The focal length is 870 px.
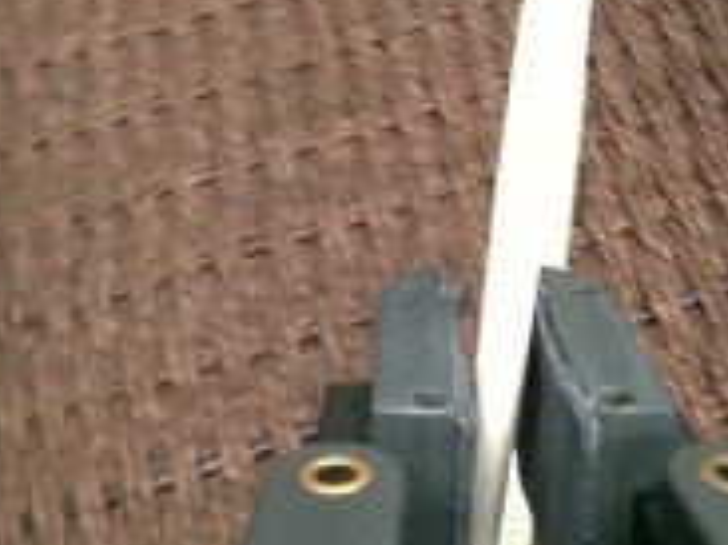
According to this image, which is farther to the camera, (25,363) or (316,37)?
(316,37)

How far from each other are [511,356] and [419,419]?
0.02 m

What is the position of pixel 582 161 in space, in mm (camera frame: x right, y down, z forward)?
(57, -29, 224)

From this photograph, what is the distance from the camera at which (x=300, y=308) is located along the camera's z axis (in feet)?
0.70

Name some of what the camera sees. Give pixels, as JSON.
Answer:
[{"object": "cream hanger", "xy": [543, 113]}]

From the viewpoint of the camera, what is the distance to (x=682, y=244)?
0.21m

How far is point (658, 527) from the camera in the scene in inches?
2.81

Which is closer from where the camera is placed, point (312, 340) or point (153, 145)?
point (312, 340)

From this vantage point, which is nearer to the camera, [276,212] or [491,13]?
[276,212]

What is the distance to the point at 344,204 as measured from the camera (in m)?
0.22

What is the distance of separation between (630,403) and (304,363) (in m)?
0.14

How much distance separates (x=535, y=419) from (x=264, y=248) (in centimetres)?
13.7

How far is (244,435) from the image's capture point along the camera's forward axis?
20.0 cm

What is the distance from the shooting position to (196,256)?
219mm

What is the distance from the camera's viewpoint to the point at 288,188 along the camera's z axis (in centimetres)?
22.6

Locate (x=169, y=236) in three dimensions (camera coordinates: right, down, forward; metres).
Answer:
(-0.049, -0.009, 0.221)

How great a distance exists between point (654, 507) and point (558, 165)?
0.04 metres

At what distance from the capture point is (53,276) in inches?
8.59
